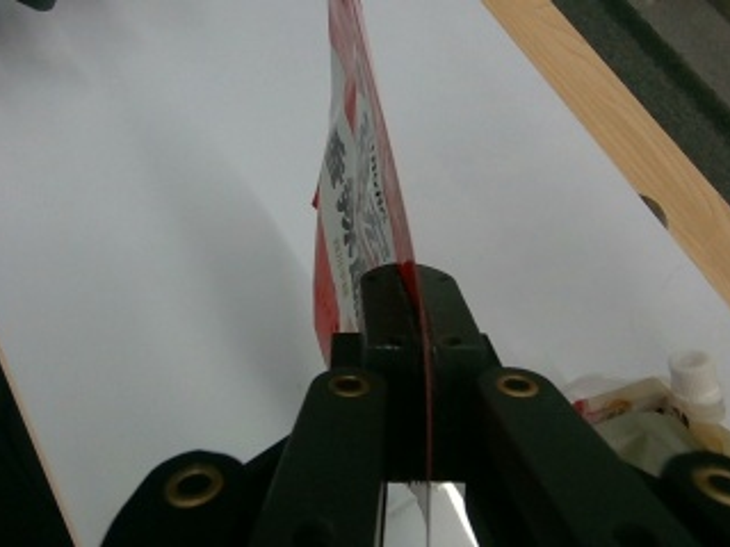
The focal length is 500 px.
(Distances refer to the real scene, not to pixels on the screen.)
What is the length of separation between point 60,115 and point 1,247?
11.9cm

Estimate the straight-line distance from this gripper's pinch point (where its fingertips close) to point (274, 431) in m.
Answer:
0.256

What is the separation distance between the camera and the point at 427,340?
84 millimetres

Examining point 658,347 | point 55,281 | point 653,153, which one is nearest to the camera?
point 55,281

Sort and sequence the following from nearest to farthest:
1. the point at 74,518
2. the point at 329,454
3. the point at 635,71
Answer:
the point at 329,454 < the point at 74,518 < the point at 635,71

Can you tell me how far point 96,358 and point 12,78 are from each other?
0.255 m

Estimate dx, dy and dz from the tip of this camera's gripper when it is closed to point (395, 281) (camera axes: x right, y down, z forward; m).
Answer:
(0.000, -0.007, 0.001)

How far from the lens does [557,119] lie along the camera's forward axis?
17.52 inches

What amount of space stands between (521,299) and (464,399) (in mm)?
324

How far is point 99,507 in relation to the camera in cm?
31.2

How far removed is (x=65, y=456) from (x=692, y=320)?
1.545 feet

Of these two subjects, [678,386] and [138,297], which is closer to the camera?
[678,386]

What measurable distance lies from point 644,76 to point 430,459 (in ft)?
4.928

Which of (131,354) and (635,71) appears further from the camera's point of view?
(635,71)

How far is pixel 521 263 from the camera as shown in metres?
0.396

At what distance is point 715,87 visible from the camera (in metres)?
1.288

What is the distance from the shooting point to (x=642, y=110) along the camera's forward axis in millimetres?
482

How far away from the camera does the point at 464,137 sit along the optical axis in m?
0.430

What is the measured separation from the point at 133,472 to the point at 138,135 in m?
0.260

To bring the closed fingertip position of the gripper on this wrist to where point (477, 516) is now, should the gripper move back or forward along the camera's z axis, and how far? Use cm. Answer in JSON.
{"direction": "back", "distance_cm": 3.6}

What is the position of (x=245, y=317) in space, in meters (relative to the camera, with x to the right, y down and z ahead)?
(-0.088, 0.033, 0.361)

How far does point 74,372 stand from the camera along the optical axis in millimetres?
337

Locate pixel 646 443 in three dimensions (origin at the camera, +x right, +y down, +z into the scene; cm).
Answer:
(13.7, 8.2, 24.0)

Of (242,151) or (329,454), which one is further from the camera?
(242,151)

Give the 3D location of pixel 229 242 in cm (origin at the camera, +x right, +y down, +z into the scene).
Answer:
(-10.4, -2.4, 37.9)

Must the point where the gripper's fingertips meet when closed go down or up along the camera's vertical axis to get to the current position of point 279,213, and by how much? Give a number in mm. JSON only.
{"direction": "up", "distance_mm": 56}

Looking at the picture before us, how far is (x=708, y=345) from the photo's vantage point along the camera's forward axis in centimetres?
38.9
